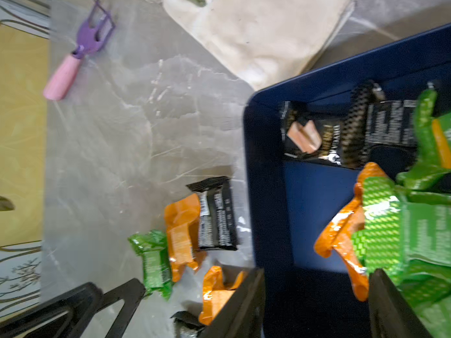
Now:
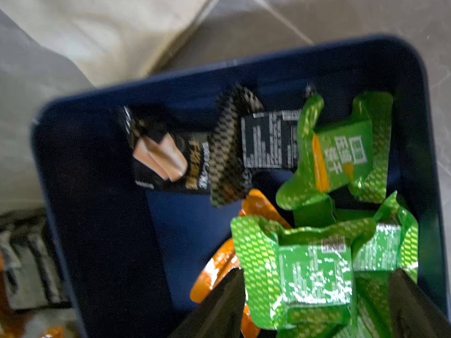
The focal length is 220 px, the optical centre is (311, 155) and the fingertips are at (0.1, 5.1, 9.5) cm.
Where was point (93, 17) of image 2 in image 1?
[264, 56]
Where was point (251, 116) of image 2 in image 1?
[379, 102]
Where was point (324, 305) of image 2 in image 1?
[448, 265]
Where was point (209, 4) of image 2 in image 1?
[333, 34]
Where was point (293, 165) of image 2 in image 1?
[409, 145]
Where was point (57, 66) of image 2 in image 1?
[240, 90]
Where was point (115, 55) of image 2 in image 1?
[273, 76]
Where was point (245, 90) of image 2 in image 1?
[374, 84]
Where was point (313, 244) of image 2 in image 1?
[442, 206]
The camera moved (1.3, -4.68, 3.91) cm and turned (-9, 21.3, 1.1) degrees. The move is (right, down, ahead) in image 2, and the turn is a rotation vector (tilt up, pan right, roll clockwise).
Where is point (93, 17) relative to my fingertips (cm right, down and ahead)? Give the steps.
In image 1: (264, 56)
Lens distortion: small
Corrected for the turn = (264, 56) rotated by (9, -21.3, -1.1) degrees = (152, -11)
Shift in x = 152 - 93 = 59 px
Pixels from centre = 152 - 311 = -159 px
Depth = (focal length * move right - pixels from centre * move ahead) / shift = (220 * 1.3 - (-159) * 3.91) / 59 = (286 - (-621.69)) / 59 = 907.69 / 59 = 15.4 cm
Right of the camera ~ -15.3 cm
Down from the camera ~ -9.0 cm
Offset = (right, down, depth) - fingertips = (-15.3, -9.0, 15.4) - (0.1, 5.1, 9.5) = (-15.4, -14.1, 5.9) cm
Between the fingers? no
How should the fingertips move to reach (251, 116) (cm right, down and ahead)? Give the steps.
In image 1: (379, 102)
Lens distortion: small
Corrected for the turn = (379, 102) rotated by (9, -21.3, -1.1) degrees = (295, 66)
Shift in y = 66 - 116 = -50 px
Pixels from centre = 66 - 155 = -89 px
Depth = (focal length * move down - pixels from centre * move ahead) / shift = (220 * (-4.68) - (-89) * 3.91) / (-50) = (-1029.6 - (-347.99)) / (-50) = -681.61 / (-50) = 13.6 cm
Right of the camera ~ -3.7 cm
Down from the camera ~ -2.2 cm
Offset = (right, down, depth) - fingertips = (-3.7, -2.2, 13.6) - (0.1, 5.1, 9.5) = (-3.8, -7.3, 4.1) cm
Between the fingers? no
